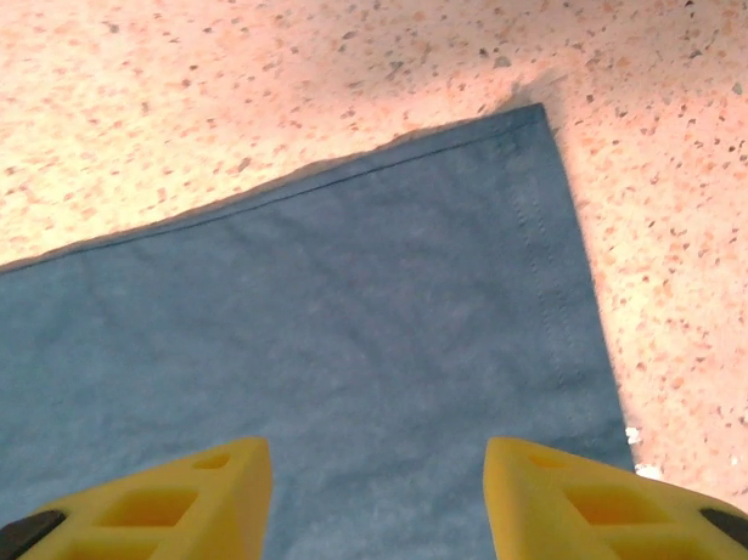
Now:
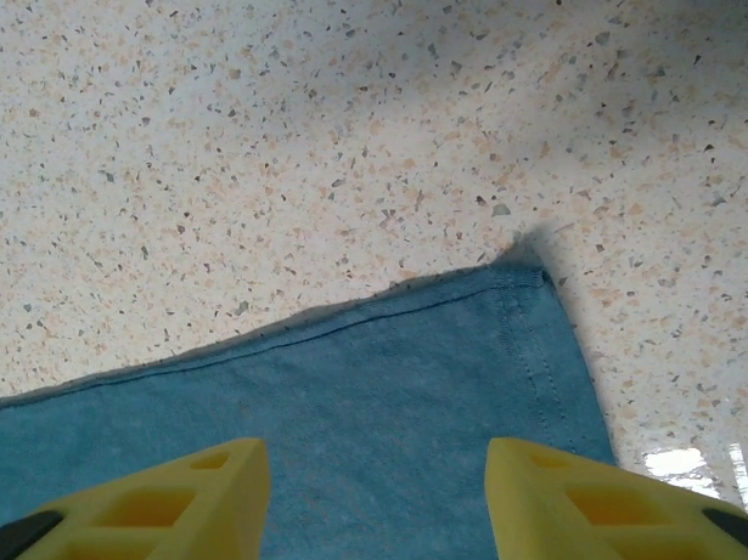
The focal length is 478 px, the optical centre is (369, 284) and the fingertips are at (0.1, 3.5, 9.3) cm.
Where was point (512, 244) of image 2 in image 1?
[510, 96]
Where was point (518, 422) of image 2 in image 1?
[509, 269]
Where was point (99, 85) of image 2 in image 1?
out of view
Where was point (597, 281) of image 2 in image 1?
[586, 130]
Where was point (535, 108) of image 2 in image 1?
out of view
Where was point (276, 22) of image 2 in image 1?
out of view
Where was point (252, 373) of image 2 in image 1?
[249, 229]
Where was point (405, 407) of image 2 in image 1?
[401, 259]
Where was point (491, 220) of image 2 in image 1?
[493, 72]
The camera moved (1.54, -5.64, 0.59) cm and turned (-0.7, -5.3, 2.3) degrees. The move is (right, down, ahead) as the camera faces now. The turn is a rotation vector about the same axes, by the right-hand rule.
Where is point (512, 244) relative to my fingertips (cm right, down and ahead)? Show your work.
Same point in image 1: (510, 96)
Lens distortion: small
With the camera's turn undone = (510, 96) rotated by (0.7, 5.3, -2.3) degrees = (552, 76)
Disparity in y = 76 - 244 = -168 px
Pixels from centre = 76 - 284 = -208 px
Depth = (focal length · move down - pixels from centre · move ahead) / disparity = (478 · (-5.64) - (-208) · 0.59) / (-168) = (-2695.92 - (-122.72)) / (-168) = -2573.2 / (-168) = 15.3 cm
Right of the camera = (x - centre x) · depth / focal length = (512 - 369) · 15.3 / 478 = 4.6 cm
Down from the camera = (y - centre y) · depth / focal length = (244 - 284) · 15.3 / 478 = -1.3 cm
Offset = (right, down, depth) - fingertips = (4.6, -1.3, 15.3) - (0.1, 3.5, 9.3) = (4.5, -4.8, 6.0) cm
Is that point where the fingertips would close? no
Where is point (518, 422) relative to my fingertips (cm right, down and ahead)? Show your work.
Same point in image 1: (509, 269)
Lens distortion: small
With the camera's turn undone = (509, 269) rotated by (0.7, 5.3, -2.3) degrees = (558, 256)
Disparity in y = 256 - 422 = -166 px
Pixels from centre = 256 - 284 = -28 px
Depth = (focal length · move down - pixels from centre · move ahead) / disparity = (478 · (-5.64) - (-28) · 0.59) / (-166) = (-2695.92 - (-16.52)) / (-166) = -2679.4 / (-166) = 16.1 cm
Right of the camera = (x - centre x) · depth / focal length = (518 - 369) · 16.1 / 478 = 5.0 cm
Down from the camera = (y - centre y) · depth / focal length = (422 - 284) · 16.1 / 478 = 4.6 cm
Offset = (right, down, depth) - fingertips = (5.0, 4.6, 16.1) - (0.1, 3.5, 9.3) = (4.9, 1.1, 6.8) cm
Is that point where the fingertips would close? no
